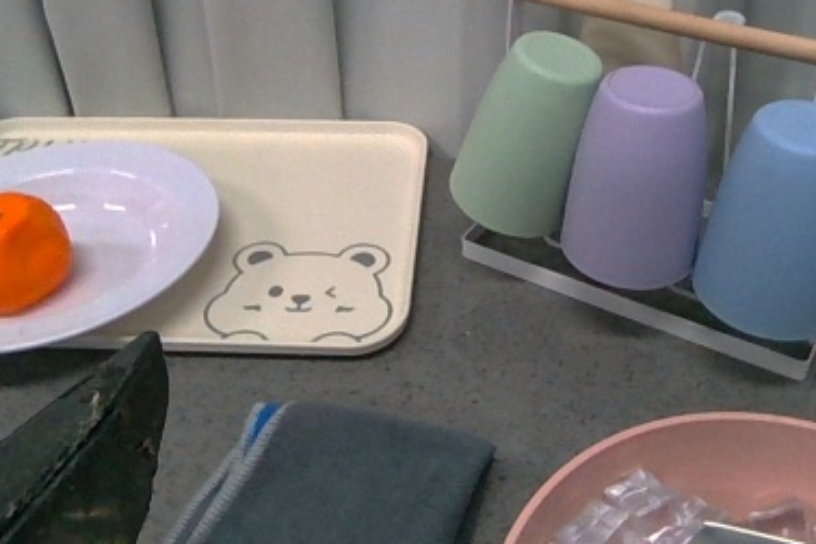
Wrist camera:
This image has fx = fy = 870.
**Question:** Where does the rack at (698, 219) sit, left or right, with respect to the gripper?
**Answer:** right

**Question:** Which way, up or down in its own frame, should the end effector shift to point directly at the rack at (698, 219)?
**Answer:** down

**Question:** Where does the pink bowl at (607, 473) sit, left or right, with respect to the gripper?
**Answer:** right

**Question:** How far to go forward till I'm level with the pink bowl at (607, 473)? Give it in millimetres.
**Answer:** 146 millimetres

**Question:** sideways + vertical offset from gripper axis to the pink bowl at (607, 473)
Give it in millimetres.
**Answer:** right 55 millimetres, then down 193 millimetres

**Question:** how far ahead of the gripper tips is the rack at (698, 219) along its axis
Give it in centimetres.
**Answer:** 31.3 centimetres

